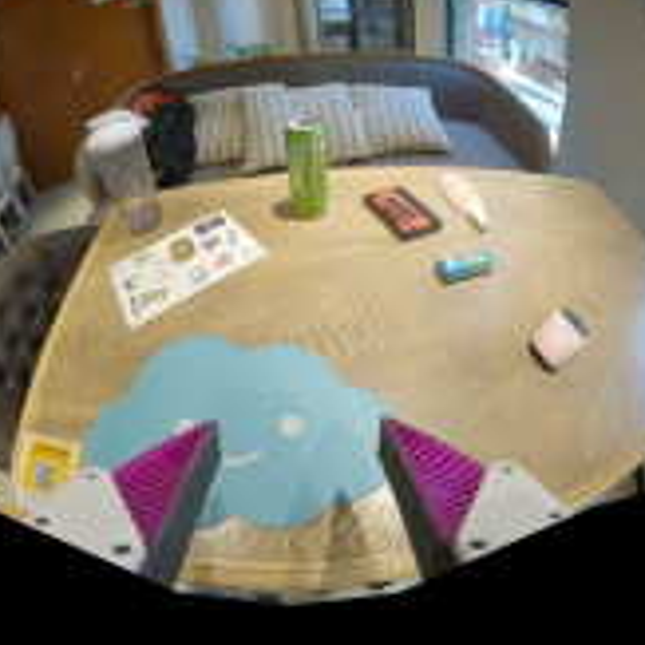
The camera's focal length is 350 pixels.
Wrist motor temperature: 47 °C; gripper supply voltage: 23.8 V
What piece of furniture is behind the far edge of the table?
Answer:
A sofa
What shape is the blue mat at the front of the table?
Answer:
It is shaped like a cloud.
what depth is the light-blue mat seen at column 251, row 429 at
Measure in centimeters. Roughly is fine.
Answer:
32 centimetres.
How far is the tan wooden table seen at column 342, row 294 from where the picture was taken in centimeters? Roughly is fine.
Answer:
43 centimetres.
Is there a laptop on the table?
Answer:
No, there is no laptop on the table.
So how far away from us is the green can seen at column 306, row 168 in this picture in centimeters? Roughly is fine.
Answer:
46 centimetres.
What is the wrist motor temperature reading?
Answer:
The wrist motor temperature is 47 °C.
